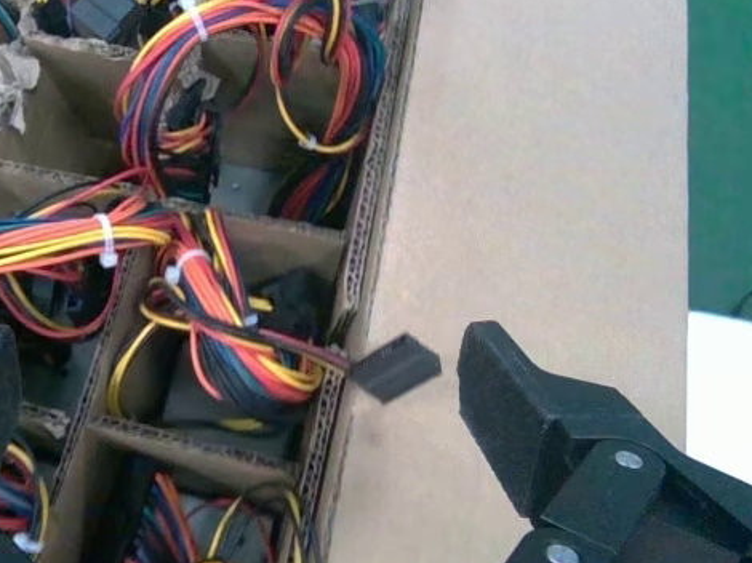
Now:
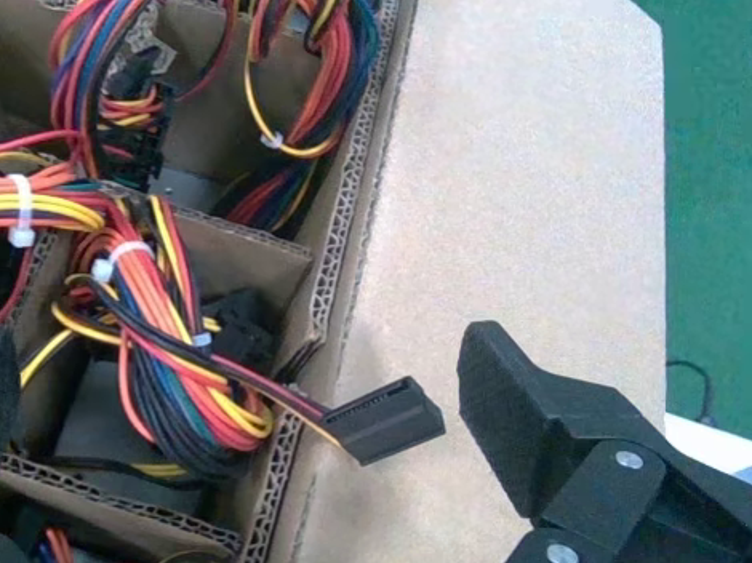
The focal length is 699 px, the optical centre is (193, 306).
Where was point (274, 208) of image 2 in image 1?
[322, 195]
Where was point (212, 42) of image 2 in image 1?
[250, 63]
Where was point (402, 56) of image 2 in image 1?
[411, 54]
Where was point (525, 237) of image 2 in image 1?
[535, 199]
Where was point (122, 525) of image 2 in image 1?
[210, 466]
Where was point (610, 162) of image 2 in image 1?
[622, 115]
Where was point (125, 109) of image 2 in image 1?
[181, 138]
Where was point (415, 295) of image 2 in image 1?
[431, 262]
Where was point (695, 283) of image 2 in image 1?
out of view
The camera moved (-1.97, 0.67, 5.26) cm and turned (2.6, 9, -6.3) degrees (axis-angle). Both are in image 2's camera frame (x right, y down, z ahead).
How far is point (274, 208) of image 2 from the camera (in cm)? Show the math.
Match in image 1: (322, 195)
Lens distortion: small
With the camera's turn undone = (322, 195) rotated by (-2.6, -9, 6.3) degrees = (220, 237)
Disparity in x = 220 − 274 = -54 px
Pixels from centre = 220 − 193 = 27 px
Depth = (focal length × move right − pixels from centre × move ahead) / disparity = (699 × (-1.97) − 27 × 5.26) / (-54) = (-1377.03 − 142.02) / (-54) = -1519.05 / (-54) = 28.1 cm
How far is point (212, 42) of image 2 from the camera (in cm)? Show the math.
Match in image 1: (250, 63)
Lens distortion: small
With the camera's turn undone = (250, 63) rotated by (-2.6, -9, 6.3) degrees = (164, 100)
Disparity in y = 100 − 42 = 58 px
Pixels from centre = 100 − 306 = -206 px
Depth = (focal length × move down − pixels from centre × move ahead) / disparity = (699 × 0.67 − (-206) × 5.26) / 58 = (468.33 − (-1083.56)) / 58 = 1551.89 / 58 = 26.8 cm
